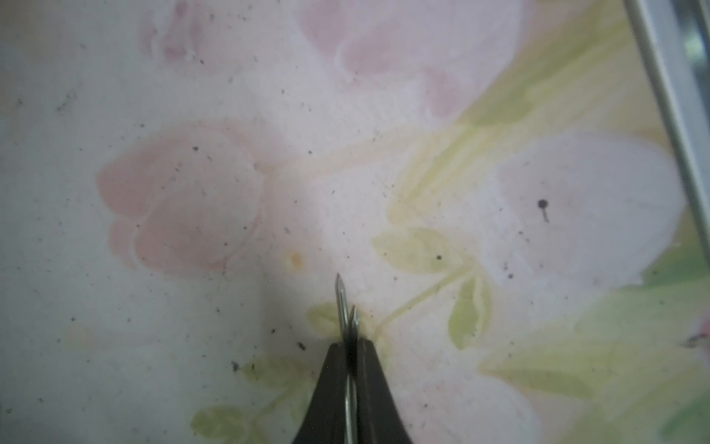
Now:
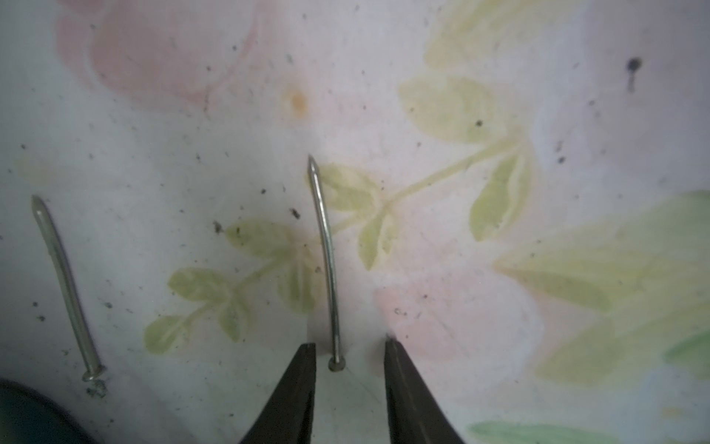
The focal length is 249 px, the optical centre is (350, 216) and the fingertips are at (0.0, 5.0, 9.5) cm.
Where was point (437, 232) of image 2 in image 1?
[424, 346]
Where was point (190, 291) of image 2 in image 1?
[211, 429]
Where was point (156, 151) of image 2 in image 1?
[183, 309]
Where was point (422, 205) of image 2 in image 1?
[407, 325]
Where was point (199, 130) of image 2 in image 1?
[218, 289]
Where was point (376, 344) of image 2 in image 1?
out of view
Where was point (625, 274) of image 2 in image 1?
[594, 362]
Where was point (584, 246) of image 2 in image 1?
[552, 342]
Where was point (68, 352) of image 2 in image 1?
out of view
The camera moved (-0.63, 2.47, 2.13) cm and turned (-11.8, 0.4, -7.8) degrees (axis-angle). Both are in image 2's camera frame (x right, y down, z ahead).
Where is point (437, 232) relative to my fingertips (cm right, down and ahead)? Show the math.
Match in image 1: (424, 346)
Lens distortion: small, but non-square pixels can throw off triangulation
Depth by eye: about 8.3 cm
Right of the camera = (x - centre x) * depth / focal length = (437 - 350) * 8.3 / 249 = 2.9 cm
Down from the camera = (y - centre y) * depth / focal length = (232 - 216) * 8.3 / 249 = 0.5 cm
From the fingertips = (right, down, depth) - fingertips = (2.9, 0.5, 8.3) - (0.0, 5.0, 9.5) = (2.9, -4.5, -1.2) cm
Between the fingers? no
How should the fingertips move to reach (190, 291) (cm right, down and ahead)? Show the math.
Match in image 1: (211, 429)
Lens distortion: small, but non-square pixels can throw off triangulation
Depth by eye: about 9.7 cm
Right of the camera: about -6.2 cm
Down from the camera: about 2.7 cm
From the fingertips = (right, down, depth) - fingertips = (-6.2, 2.7, 9.7) - (0.0, 5.0, 9.5) = (-6.2, -2.3, 0.2) cm
Between the fingers? no
